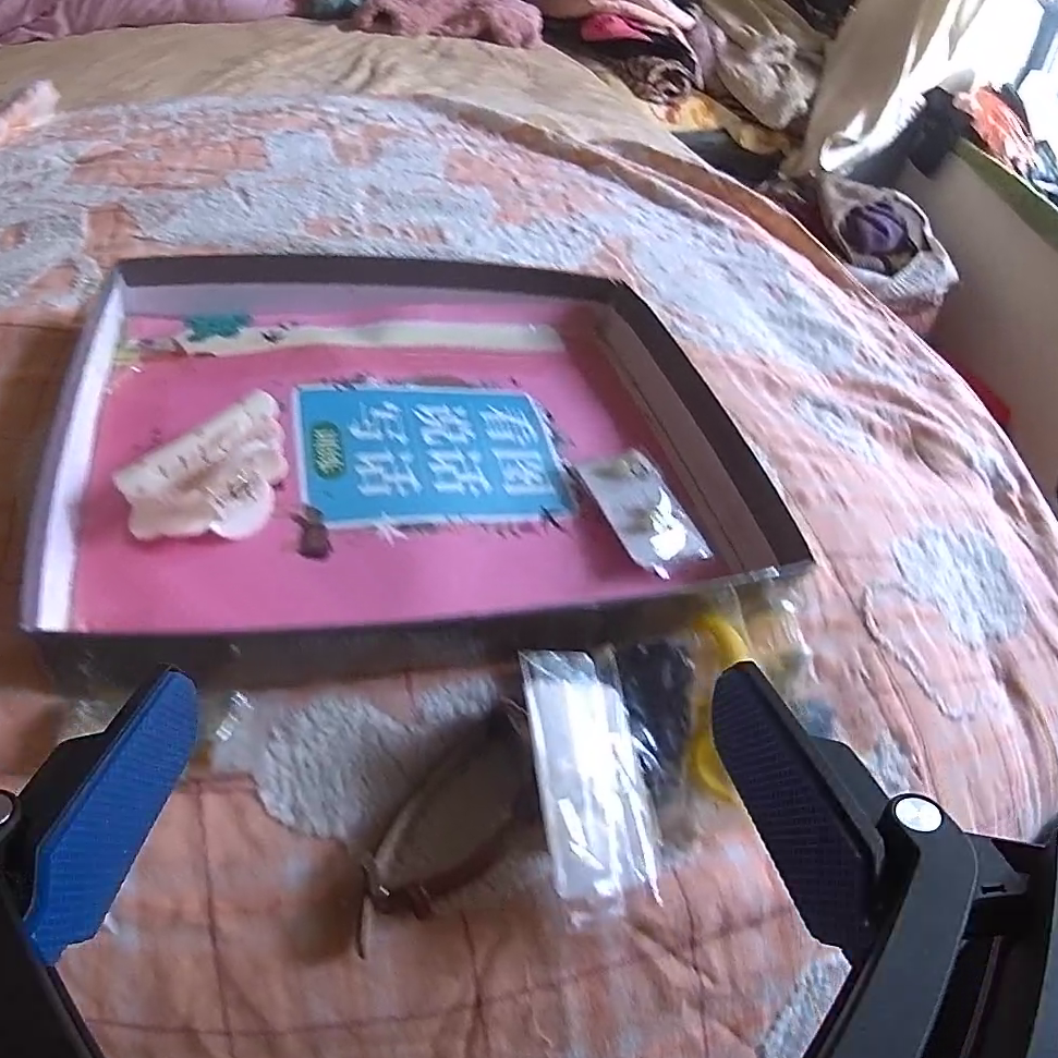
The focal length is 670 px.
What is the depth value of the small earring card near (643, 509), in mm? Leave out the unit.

293

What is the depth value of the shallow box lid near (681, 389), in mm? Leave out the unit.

347

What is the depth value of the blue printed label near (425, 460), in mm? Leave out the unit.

298

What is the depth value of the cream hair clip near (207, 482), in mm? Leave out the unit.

237

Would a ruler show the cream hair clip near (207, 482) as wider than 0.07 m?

no

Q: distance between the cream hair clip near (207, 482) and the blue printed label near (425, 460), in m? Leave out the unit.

0.100

